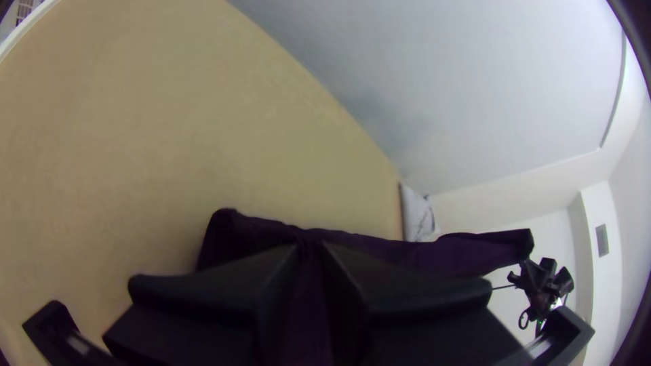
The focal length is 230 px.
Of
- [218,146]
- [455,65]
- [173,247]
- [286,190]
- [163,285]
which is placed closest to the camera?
[163,285]

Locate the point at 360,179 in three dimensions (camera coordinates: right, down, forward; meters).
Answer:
(0.123, -0.020, 0.549)

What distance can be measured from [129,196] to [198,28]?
0.891 feet

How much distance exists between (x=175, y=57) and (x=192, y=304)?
12.52 inches

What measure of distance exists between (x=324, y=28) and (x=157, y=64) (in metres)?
0.423

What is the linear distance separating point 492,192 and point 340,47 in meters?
1.217

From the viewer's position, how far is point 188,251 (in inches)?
8.55

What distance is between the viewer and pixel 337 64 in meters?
0.576

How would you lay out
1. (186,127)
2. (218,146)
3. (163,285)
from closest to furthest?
(163,285) < (186,127) < (218,146)

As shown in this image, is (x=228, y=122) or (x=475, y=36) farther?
(x=475, y=36)

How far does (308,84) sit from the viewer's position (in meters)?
0.467

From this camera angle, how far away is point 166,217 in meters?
0.207

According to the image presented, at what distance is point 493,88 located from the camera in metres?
0.521

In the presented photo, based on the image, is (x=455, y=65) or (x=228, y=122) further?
(x=455, y=65)

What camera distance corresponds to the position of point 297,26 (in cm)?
47.9

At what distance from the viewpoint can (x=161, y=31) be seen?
0.723 ft

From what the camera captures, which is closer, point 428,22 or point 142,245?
point 142,245

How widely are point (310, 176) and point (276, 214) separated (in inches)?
4.26

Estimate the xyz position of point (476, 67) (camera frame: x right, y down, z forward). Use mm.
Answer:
(484, -348, 480)

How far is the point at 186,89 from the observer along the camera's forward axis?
248 mm

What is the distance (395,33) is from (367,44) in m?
0.079

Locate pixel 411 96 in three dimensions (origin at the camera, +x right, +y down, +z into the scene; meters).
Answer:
(0.319, -0.284, 0.641)

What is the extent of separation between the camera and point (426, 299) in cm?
4.1
